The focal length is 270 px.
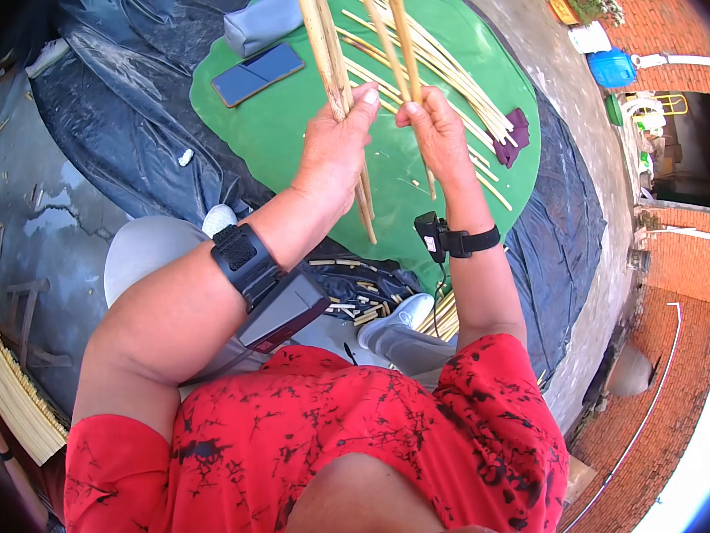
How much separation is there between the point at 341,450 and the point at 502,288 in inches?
10.27

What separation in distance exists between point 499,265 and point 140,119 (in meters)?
0.82

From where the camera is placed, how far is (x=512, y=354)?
0.853 feet

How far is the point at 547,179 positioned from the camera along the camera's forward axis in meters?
1.07

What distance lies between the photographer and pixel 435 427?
8.04 inches

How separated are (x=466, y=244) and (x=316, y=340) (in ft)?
1.86

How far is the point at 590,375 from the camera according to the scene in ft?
7.63

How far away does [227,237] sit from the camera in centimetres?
18.0

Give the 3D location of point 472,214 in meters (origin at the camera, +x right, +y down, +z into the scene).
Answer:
(0.134, -0.060, 0.287)

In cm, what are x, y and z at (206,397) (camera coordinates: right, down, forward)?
(-12.0, 10.5, 17.9)

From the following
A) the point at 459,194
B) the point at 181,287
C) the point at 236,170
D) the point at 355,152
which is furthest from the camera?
the point at 236,170

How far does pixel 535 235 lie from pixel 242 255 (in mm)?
1299

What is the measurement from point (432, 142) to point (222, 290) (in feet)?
0.81

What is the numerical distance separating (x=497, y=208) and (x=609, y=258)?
2.40 meters

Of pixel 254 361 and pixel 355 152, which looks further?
pixel 254 361

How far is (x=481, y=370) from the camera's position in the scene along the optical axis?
0.824 feet

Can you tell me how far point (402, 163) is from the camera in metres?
0.51

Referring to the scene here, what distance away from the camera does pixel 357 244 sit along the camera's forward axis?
1.705 ft

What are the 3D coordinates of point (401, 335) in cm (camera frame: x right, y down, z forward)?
(11.7, 17.4, 66.9)

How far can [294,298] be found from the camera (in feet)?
0.59

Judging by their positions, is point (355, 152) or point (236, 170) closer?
point (355, 152)

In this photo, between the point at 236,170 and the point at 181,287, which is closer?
the point at 181,287

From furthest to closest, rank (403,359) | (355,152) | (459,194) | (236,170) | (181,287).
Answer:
(403,359) > (236,170) > (459,194) > (355,152) > (181,287)
